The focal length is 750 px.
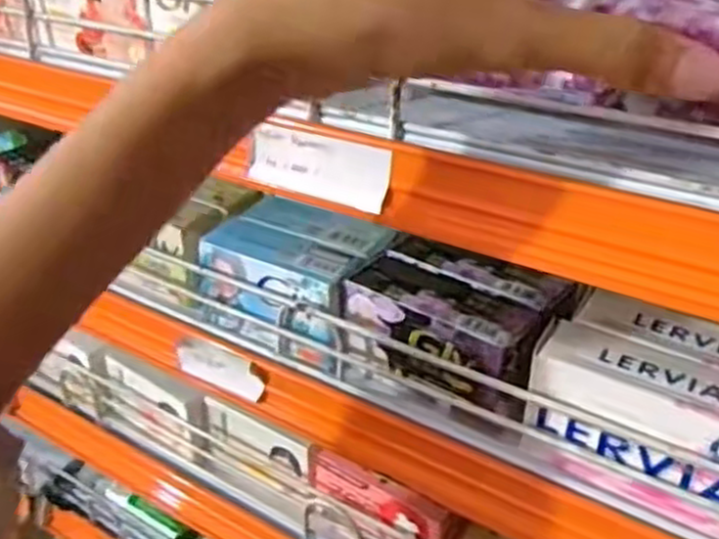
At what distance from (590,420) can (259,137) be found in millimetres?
193

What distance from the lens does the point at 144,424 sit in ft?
1.92

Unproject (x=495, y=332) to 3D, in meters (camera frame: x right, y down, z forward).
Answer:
(0.062, 0.029, 0.367)

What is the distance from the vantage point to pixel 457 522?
1.518ft

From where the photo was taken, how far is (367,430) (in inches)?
16.70

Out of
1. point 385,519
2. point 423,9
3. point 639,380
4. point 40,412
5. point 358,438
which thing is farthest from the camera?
point 40,412

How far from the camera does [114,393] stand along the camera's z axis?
1.900 ft

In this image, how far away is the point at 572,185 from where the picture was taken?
294mm

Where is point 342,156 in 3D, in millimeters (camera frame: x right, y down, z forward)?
(-9, -50, 335)

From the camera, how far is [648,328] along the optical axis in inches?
14.14

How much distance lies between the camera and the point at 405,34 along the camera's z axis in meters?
0.21

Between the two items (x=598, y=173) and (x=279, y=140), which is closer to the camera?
(x=598, y=173)

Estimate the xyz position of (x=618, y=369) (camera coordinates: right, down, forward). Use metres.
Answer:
(0.107, 0.042, 0.336)

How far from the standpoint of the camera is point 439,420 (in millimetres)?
398

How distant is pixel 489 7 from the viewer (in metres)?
0.22

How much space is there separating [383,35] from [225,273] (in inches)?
9.58

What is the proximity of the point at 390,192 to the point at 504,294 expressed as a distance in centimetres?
9.9

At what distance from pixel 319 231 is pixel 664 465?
209mm

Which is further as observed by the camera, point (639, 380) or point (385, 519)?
point (385, 519)

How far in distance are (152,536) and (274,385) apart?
31.4 centimetres

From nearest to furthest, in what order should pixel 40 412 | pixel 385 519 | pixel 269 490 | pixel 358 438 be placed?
pixel 358 438
pixel 385 519
pixel 269 490
pixel 40 412

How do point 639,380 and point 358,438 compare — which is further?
point 358,438

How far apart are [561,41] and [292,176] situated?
155 mm
